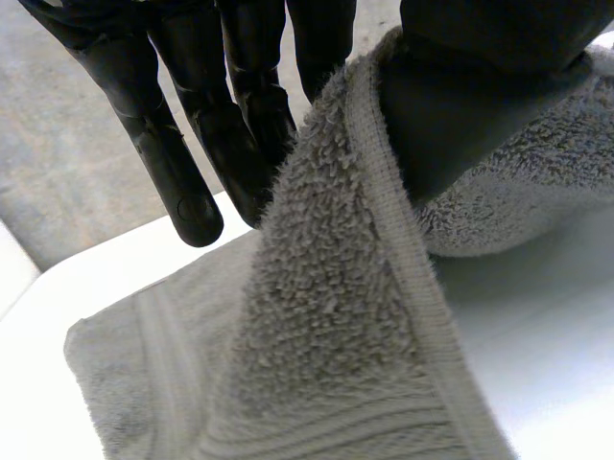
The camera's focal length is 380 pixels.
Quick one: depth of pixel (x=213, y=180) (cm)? ~65.9 cm
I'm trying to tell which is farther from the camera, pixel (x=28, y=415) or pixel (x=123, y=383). pixel (x=28, y=415)
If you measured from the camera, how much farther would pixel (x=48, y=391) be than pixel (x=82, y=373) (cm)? ~3.9 cm
